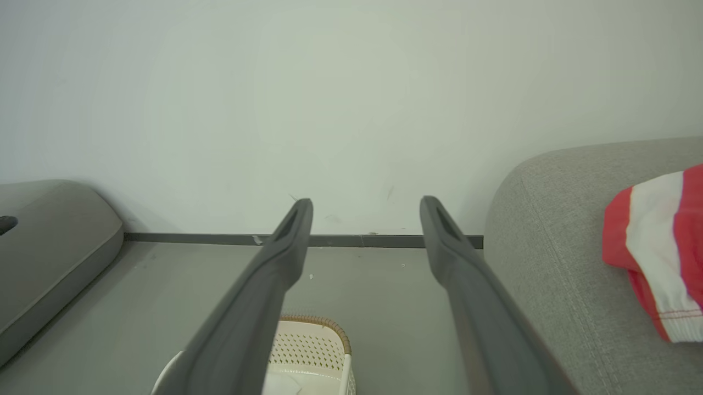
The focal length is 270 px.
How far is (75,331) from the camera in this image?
2.401ft

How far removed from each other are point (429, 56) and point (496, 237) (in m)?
0.312

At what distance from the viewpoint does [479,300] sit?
6.9 centimetres

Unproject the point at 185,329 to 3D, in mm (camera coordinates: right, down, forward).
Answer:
(-426, 347, 672)

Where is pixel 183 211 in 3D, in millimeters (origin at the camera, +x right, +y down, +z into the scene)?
(-559, 58, 882)

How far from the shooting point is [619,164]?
0.308 metres

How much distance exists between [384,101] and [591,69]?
0.328 meters

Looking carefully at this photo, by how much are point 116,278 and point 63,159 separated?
17.56 inches

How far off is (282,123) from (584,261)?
55.7 centimetres

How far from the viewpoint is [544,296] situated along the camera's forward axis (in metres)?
0.255

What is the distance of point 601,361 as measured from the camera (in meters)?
0.182

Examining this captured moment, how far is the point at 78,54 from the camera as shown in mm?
610

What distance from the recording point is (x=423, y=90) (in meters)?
0.488

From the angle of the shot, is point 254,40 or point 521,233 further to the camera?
point 254,40

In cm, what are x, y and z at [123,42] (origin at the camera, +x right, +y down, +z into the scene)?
(-50.5, -33.3, 56.9)

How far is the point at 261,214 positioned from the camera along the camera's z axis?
798mm

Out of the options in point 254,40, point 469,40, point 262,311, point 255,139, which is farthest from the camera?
point 255,139

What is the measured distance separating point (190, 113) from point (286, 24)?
1.100 ft

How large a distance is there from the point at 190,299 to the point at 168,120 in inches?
19.37

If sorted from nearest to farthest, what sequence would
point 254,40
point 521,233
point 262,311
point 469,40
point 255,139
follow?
point 262,311, point 521,233, point 469,40, point 254,40, point 255,139

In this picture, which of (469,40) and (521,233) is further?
(469,40)

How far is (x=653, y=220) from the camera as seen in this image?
196 millimetres
